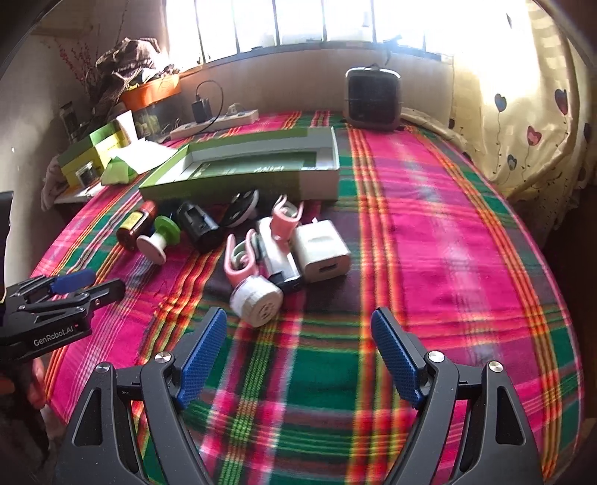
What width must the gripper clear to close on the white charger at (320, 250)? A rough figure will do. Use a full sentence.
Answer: To fit around the white charger at (320, 250), the fingers should spread 0.03 metres.
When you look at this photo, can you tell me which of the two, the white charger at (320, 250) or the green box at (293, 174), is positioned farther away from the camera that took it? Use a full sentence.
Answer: Comparing the green box at (293, 174) and the white charger at (320, 250), the more distant object is the green box.
